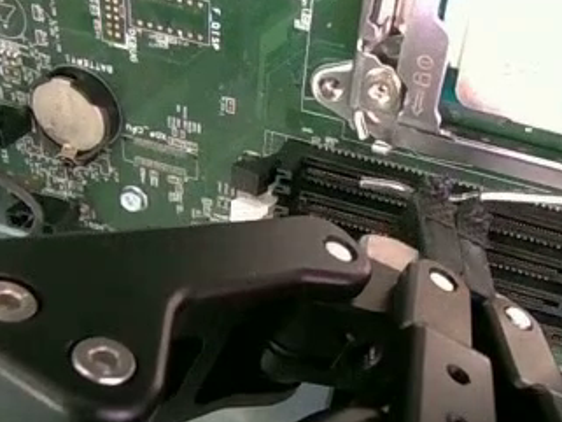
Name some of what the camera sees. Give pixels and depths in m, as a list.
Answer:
- thin bright rod [555,198]: 0.154 m
- cpu cover [396,28]: 0.146 m

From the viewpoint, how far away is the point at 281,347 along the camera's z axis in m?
0.110

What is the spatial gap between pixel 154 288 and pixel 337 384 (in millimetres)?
38

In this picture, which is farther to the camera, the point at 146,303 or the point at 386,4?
the point at 386,4

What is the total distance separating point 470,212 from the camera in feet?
0.508

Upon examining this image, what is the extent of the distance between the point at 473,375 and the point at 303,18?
96 millimetres

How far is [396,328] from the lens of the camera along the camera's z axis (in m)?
0.103

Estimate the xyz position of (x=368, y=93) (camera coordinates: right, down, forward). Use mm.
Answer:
(20, -26, 156)

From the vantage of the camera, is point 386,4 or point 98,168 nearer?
point 386,4

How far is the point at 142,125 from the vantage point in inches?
7.44

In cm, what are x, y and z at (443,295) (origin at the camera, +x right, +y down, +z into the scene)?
(2.7, 1.4, 11.1)

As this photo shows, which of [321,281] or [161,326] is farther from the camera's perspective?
[321,281]

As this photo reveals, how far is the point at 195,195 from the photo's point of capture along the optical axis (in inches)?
7.67

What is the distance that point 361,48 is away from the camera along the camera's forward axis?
151mm

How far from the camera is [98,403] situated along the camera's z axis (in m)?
0.069

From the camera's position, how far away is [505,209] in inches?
6.35

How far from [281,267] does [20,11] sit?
0.387ft

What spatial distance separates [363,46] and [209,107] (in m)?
0.046
